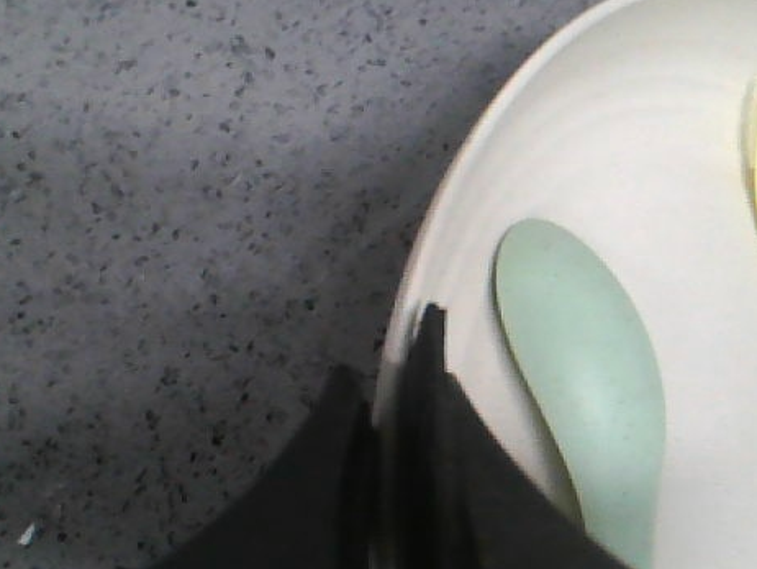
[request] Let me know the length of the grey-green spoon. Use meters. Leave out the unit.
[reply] 0.082
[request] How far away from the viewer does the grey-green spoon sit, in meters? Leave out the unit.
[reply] 0.192
